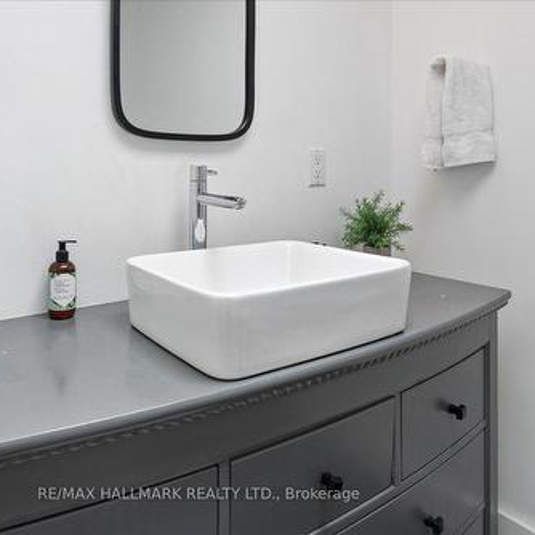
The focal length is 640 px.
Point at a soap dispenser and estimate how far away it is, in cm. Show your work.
Position in the image: (61, 284)
Edges: (60, 319), (64, 241)
Apparent span = sqrt((64 - 60)**2 + (319 - 241)**2) = 78 px
True span ~ 16.5 cm
Depth = focal length * true span / apparent span = 640 * 16.5 / 78 = 135.4 cm
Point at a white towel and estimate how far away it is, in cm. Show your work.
Position in the image: (458, 114)
Edges: (457, 165), (460, 60)
Apparent span = sqrt((460 - 457)**2 + (165 - 60)**2) = 105 px
True span ~ 27.6 cm
Depth = focal length * true span / apparent span = 640 * 27.6 / 105 = 168.2 cm
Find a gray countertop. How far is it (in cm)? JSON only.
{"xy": [48, 385], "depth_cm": 102.7}
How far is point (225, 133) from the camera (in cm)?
161.3
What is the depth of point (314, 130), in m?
1.82
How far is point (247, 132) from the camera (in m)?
1.67
